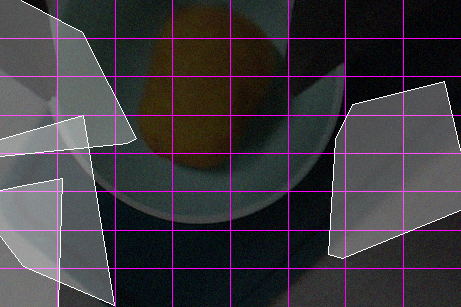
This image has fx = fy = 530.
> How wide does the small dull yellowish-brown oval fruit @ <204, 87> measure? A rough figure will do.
5 cm.
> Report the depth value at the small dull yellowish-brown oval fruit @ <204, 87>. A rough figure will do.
22 cm.
